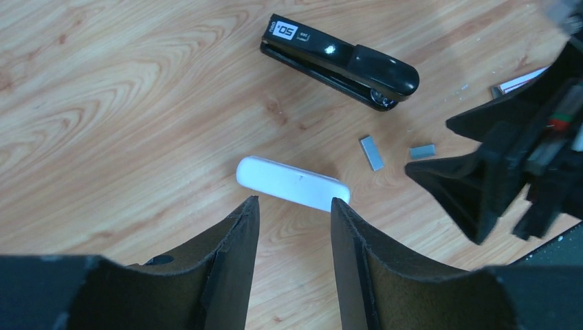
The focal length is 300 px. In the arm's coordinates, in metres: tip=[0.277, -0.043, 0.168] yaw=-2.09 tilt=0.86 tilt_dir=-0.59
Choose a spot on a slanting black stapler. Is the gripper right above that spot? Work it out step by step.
Slanting black stapler: pixel (377, 79)
Going straight down, the gripper lands at: (284, 182)
Offset right in the picture ≈ 0.079 m
Offset up in the picture ≈ 0.090 m
Picture right, in the arm's axes = (cos(yaw), sin(yaw)) = (cos(-2.09), sin(-2.09)) = (-0.496, -0.868)
Picture up, in the arm's axes = (-sin(yaw), cos(yaw)) = (0.868, -0.496)
Move = offset right · picture right + offset up · picture up = 0.079 · (-0.496, -0.868) + 0.090 · (0.868, -0.496) = (0.039, -0.113) m
Target = tip + move = (0.277, -0.043) + (0.039, -0.113) = (0.316, -0.156) m
Distance to move = √(0.039² + (-0.113)²) = 0.120 m
Lined up (within 0.02 m)? 0.120 ≥ 0.02, so no
